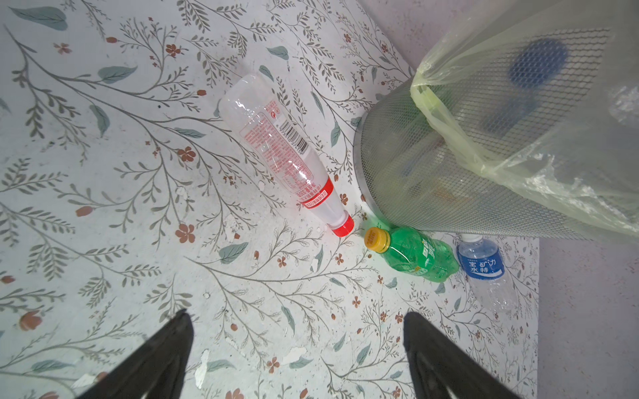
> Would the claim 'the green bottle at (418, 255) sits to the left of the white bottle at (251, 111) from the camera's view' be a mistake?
yes
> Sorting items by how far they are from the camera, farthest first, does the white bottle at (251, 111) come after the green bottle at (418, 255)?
yes
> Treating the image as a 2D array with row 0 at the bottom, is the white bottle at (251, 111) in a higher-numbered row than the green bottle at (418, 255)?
yes
